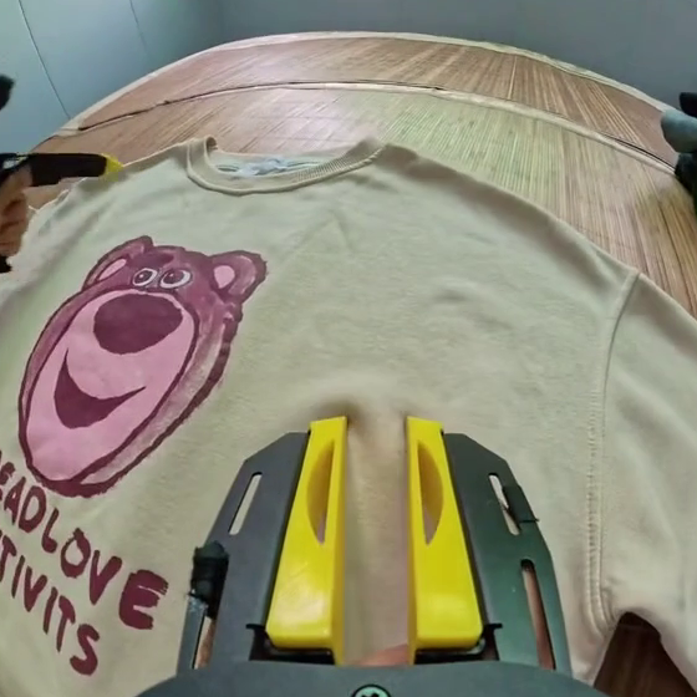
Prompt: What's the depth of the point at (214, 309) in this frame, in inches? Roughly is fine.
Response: Estimated at 8 in.

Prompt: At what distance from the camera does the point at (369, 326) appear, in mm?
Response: It's roughly 183 mm from the lens.

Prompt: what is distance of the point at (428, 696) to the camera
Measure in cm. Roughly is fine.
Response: Its depth is about 3 cm.

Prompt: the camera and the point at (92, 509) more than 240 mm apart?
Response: no

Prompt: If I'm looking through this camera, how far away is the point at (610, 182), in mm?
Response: Close to 283 mm.

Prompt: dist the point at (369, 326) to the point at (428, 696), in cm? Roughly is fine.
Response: 16 cm or so.

